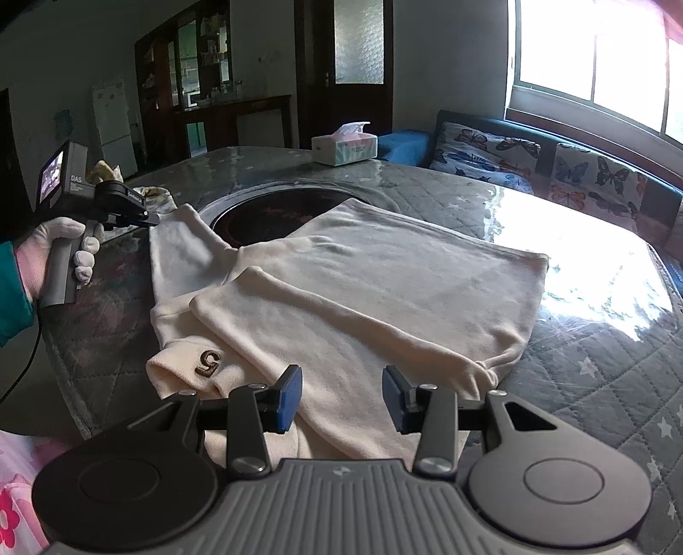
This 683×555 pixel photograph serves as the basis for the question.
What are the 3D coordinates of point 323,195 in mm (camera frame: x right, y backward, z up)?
(-31, -489, 159)

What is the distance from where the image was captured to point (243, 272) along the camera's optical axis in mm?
281

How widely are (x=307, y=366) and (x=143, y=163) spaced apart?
4941 millimetres

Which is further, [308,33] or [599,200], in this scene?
[308,33]

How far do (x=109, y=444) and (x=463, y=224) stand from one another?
42.7 cm

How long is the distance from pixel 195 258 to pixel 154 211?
0.728 ft

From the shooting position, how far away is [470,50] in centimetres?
142.0

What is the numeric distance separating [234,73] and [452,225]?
3.148 metres

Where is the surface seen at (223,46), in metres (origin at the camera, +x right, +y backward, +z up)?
(-1.297, -2.465, 2.714)

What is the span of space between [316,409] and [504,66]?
7.057 ft

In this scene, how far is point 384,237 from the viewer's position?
358 mm

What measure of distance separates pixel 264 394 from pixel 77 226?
31.2 cm

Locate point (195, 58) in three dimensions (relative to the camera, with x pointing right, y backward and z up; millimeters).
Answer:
(-2014, -3067, 3237)

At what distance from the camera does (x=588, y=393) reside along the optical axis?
0.587 ft

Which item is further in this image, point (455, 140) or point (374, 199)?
point (455, 140)

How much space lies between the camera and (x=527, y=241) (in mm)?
366

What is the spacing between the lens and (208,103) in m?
2.246

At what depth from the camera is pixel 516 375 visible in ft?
0.662

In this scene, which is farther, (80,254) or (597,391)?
(80,254)

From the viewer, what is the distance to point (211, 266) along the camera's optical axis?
0.316 meters

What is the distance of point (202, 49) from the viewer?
98.82 inches

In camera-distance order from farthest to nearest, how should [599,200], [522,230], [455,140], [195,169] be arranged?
[455,140]
[599,200]
[195,169]
[522,230]

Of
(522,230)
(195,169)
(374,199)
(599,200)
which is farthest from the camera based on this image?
(599,200)
